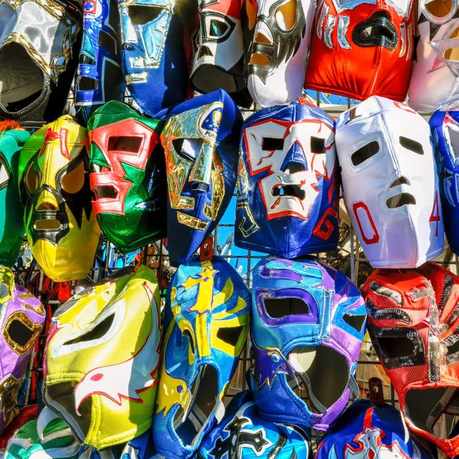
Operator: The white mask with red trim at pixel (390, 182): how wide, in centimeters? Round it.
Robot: It's about 14 centimeters across.
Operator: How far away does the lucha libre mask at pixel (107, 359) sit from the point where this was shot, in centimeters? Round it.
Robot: Looks like 120 centimeters.
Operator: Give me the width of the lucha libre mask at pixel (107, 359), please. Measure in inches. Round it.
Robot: It measures about 7 inches.
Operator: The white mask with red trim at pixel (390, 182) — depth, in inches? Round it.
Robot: Somewhere near 46 inches.
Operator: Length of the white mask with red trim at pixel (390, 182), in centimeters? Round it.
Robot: That's around 27 centimeters.
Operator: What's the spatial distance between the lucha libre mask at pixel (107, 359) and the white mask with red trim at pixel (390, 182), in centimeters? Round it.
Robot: Approximately 51 centimeters.
